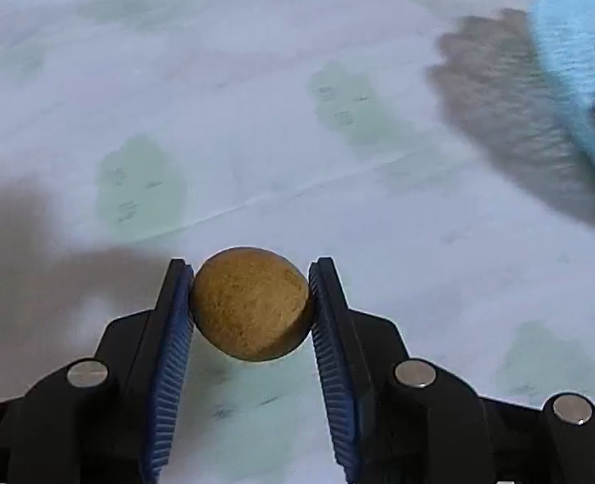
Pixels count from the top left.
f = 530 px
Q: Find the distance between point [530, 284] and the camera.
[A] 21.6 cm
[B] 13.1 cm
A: [A] 21.6 cm
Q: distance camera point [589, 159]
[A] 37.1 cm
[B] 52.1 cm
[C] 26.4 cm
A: [C] 26.4 cm
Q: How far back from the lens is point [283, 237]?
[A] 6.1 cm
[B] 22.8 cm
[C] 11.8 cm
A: [B] 22.8 cm
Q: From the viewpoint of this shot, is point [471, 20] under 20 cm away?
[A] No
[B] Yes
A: [A] No
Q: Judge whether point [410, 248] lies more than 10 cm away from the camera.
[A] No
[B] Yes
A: [B] Yes
